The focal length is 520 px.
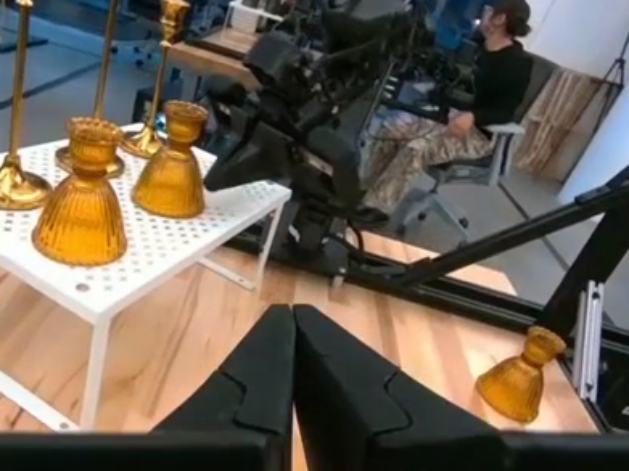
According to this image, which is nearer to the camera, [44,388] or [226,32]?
[44,388]

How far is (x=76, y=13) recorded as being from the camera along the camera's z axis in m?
4.364

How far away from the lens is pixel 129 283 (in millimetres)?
362

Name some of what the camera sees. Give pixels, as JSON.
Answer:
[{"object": "person", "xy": [501, 58]}]

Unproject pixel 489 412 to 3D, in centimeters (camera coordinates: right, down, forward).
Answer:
(19.8, 20.4, 62.4)

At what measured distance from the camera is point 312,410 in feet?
0.281

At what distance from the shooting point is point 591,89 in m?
4.328

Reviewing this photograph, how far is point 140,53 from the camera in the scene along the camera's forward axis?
4644mm

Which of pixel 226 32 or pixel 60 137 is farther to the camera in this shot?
pixel 60 137

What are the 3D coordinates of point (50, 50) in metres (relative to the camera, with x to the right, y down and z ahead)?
(-2.367, -1.666, 4.395)

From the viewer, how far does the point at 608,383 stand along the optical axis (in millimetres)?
809

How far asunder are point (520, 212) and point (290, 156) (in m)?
3.821

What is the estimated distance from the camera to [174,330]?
21.86 inches

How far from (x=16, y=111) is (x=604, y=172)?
14.639 ft

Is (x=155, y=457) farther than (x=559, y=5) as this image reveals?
No

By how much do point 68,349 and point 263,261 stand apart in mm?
274

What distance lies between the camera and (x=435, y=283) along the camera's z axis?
81.6 cm

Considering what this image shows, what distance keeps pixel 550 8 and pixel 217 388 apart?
4.459m
